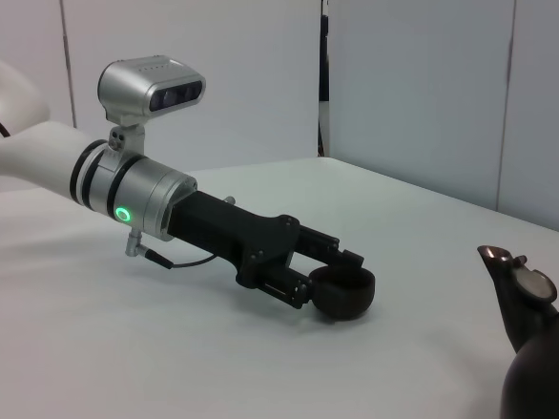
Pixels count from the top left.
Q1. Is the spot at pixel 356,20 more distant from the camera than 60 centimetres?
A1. yes

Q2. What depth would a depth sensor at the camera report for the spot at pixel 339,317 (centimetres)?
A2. Estimated at 43.0 centimetres.

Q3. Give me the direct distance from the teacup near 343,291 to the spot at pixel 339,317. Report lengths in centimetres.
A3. Straight line: 2.1 centimetres.

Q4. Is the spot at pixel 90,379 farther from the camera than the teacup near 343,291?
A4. no

